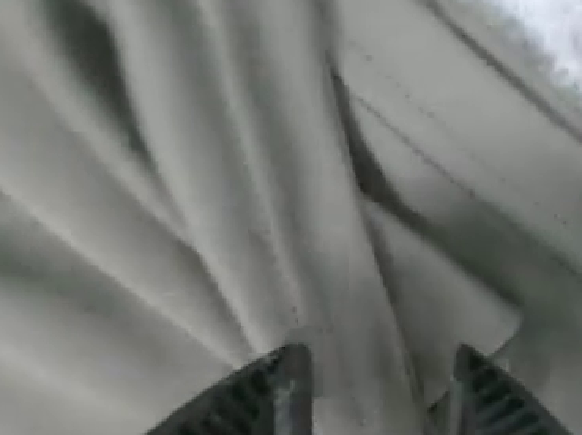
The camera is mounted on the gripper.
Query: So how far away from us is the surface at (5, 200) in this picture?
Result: That's 5.4 inches.
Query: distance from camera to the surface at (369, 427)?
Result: 5.6 inches.
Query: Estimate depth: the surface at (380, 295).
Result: Around 5.2 inches.
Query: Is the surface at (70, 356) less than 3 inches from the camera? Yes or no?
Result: no
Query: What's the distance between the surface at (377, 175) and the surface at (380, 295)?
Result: Around 0.9 inches.
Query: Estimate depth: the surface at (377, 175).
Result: 5.2 inches from the camera.
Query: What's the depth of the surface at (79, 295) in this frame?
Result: Close to 5.6 inches.
